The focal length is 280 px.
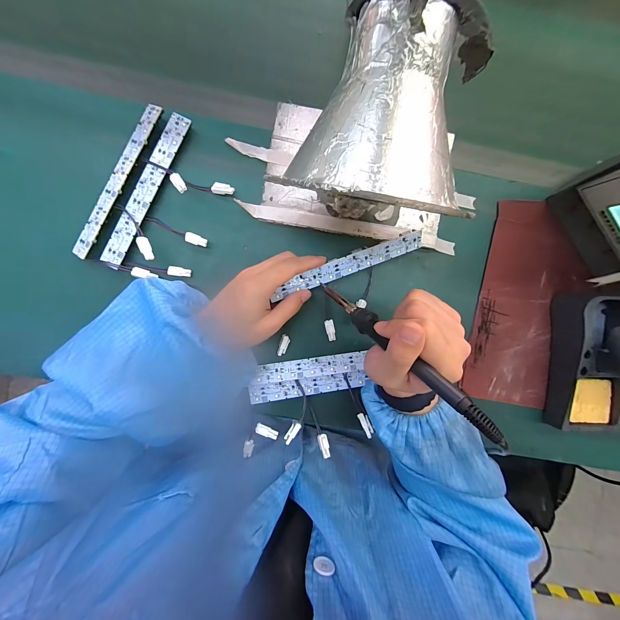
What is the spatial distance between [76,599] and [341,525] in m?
0.232

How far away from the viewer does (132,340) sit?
28.3 cm

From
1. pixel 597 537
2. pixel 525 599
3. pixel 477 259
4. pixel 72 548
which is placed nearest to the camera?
pixel 72 548

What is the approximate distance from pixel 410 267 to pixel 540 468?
2.104 feet

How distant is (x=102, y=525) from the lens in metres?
0.256

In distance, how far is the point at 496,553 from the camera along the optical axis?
0.889 ft

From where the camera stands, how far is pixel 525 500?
605 mm

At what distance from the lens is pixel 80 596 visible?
202 millimetres

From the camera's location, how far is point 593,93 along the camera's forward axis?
0.543 meters

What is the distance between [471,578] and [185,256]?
45.9cm

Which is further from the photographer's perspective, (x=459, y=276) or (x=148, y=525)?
(x=459, y=276)

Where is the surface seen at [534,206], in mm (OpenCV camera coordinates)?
(285, -131, 353)

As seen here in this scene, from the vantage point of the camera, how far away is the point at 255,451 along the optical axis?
14.26 inches

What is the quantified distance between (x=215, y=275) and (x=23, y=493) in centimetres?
25.4

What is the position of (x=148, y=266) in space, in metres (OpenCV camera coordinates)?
(-0.190, -0.052, 0.327)

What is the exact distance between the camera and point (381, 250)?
321 mm

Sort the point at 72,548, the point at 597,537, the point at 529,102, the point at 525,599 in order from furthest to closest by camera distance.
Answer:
1. the point at 597,537
2. the point at 529,102
3. the point at 525,599
4. the point at 72,548

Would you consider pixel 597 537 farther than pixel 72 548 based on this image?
Yes

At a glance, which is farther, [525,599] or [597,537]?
[597,537]

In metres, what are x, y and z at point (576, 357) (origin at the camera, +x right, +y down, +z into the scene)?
(0.314, 0.056, 0.328)

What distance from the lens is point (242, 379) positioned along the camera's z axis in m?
0.328

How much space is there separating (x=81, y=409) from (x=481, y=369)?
45.6 centimetres

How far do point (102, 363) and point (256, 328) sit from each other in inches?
6.05
